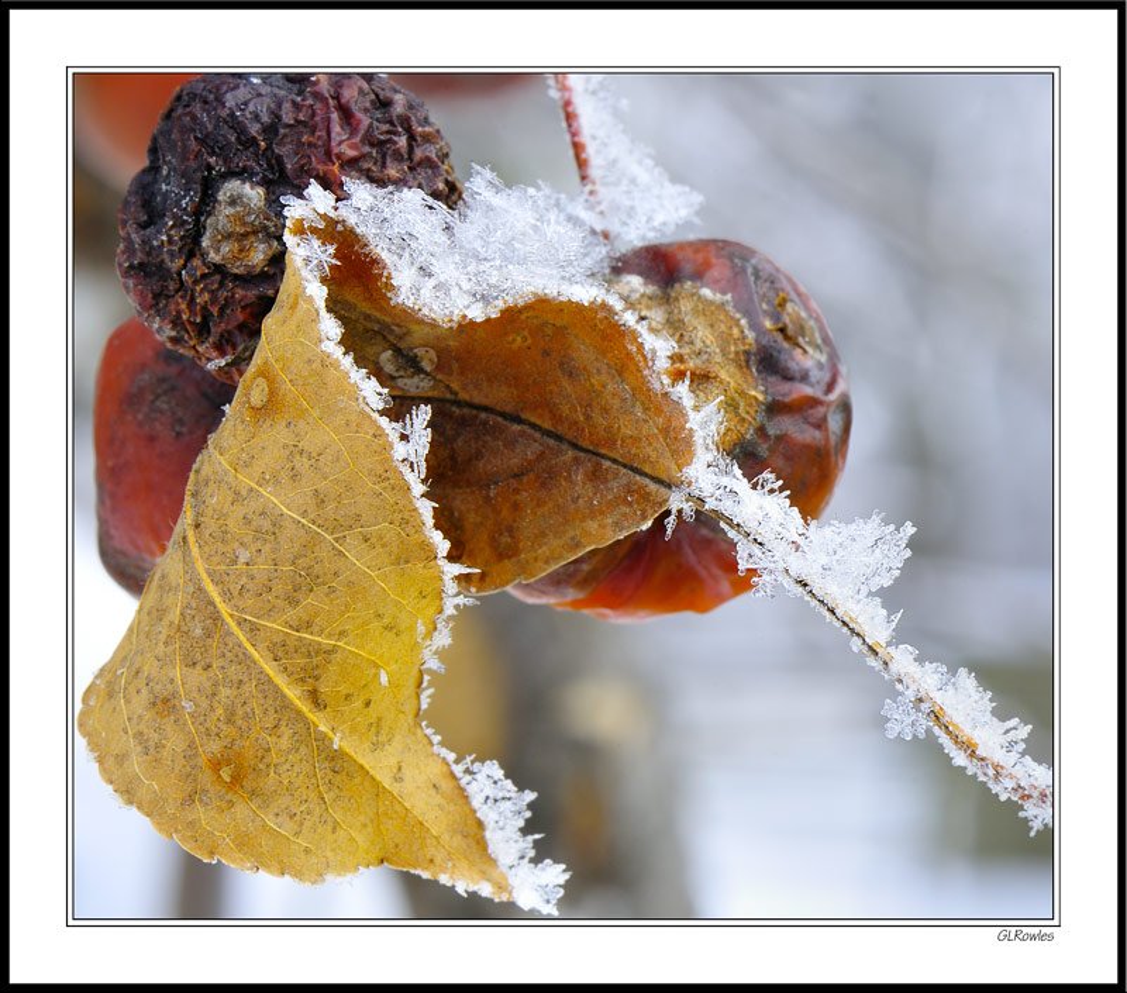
Operator: Measure the straight-line distance from point (304,713) to the out-of-focus fruit at (145,445). (in cm) Reply in plain English.
Robot: As the crow flies, point (304,713) to the out-of-focus fruit at (145,445) is 2.4 cm.
Operator: Measure the straight-line distance from the yellow leaf at (299,654) to point (526,406). (in cm) Reply in plain English.
Robot: As the crow flies, the yellow leaf at (299,654) to point (526,406) is 1.5 cm.
Operator: Measure the straight-line distance from the shriveled dark fruit at (761,419) to point (347,427). (in cm) Reply in plain English.
Robot: As the crow flies, the shriveled dark fruit at (761,419) to point (347,427) is 2.2 cm.
Operator: Work out whether the out-of-focus fruit at (145,445) or point (347,427) is the more distant one. Reply in plain English.
Robot: Given the out-of-focus fruit at (145,445) and point (347,427), the farther one from the lens is the out-of-focus fruit at (145,445).
Operator: How far off is the shriveled dark fruit at (761,419) from whoever took this picture? (in cm) Reply in plain English.
Robot: Along the camera's viewing axis, the shriveled dark fruit at (761,419) is 6.7 cm out.
